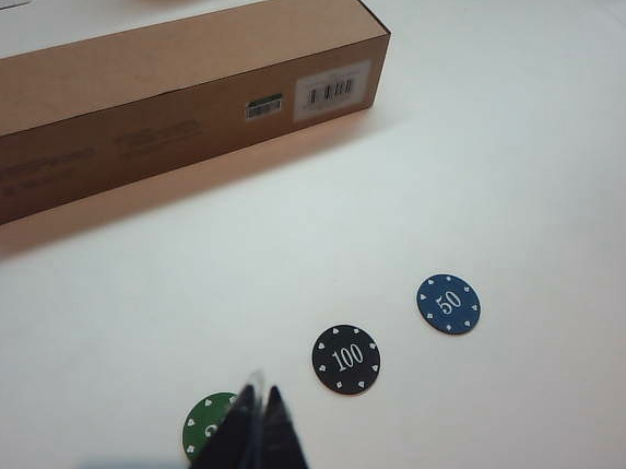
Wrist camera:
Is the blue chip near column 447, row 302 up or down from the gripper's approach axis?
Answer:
Move the gripper down.
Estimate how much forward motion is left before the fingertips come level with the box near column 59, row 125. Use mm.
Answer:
196 millimetres or so.
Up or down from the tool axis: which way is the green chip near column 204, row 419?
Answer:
The gripper should go down.
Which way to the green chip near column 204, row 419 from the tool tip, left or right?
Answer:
Left, no doubt.
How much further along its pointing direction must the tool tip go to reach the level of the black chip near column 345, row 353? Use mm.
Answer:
That'd be 141 millimetres.
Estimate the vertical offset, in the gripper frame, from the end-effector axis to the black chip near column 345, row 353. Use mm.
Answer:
It's 128 millimetres down in the gripper's frame.
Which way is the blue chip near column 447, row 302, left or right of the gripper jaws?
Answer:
Should be right.
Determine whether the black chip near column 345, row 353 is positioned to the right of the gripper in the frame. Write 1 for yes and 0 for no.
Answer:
1
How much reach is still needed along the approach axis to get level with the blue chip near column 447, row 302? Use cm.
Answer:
I'd say 17.5 centimetres.
